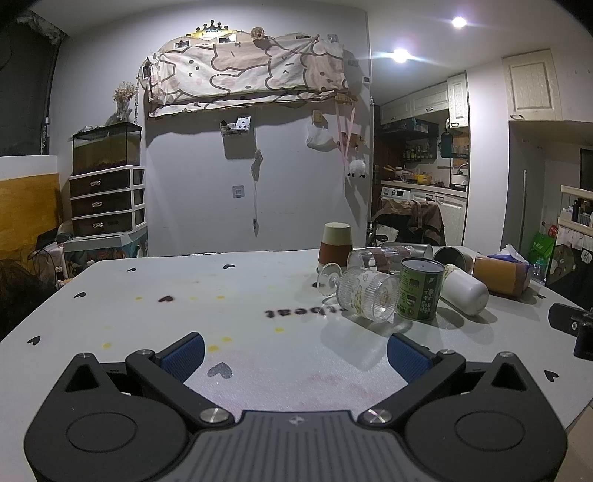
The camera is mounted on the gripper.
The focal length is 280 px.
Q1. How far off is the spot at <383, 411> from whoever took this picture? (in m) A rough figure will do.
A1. 0.06 m

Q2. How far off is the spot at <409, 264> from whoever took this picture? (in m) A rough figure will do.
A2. 0.39 m

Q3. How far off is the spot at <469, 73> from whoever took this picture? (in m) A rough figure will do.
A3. 1.39 m

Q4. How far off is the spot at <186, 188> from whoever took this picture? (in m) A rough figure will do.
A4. 1.16 m

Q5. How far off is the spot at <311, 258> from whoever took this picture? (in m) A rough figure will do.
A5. 0.67 m

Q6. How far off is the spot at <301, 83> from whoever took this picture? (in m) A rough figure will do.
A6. 1.05 m

